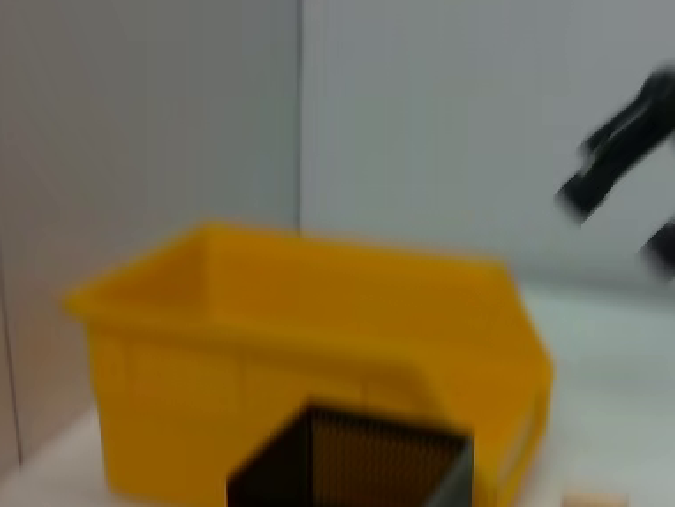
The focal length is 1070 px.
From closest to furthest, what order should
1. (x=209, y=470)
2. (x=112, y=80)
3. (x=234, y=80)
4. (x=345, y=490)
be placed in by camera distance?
(x=345, y=490) < (x=209, y=470) < (x=112, y=80) < (x=234, y=80)

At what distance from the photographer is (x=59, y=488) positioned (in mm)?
576

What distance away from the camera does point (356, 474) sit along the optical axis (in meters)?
0.44

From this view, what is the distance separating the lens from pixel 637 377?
71.9cm

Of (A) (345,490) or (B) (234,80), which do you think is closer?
(A) (345,490)

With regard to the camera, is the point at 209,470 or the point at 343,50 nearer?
the point at 209,470

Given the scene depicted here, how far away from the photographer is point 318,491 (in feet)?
1.48

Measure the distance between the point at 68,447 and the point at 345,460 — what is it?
0.783ft

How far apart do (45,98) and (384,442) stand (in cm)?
27.7

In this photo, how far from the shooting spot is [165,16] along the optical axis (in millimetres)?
682

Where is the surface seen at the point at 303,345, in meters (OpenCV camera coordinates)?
(-0.015, 0.041, 0.481)

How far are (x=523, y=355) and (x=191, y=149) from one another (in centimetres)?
28.6

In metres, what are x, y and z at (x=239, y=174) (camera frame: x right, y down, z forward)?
(-0.074, -0.060, 0.814)

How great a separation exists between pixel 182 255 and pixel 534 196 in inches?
14.89

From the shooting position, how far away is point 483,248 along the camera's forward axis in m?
0.91

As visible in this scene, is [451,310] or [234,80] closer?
[451,310]

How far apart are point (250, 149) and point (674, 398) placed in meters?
0.36

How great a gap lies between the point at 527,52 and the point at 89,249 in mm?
392

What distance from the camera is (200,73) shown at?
735 millimetres

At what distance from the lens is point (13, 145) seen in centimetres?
55.8

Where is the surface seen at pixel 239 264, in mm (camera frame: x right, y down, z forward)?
(-56, 6, 618)

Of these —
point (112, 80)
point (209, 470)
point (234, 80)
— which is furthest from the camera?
point (234, 80)

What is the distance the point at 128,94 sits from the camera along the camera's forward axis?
2.146ft
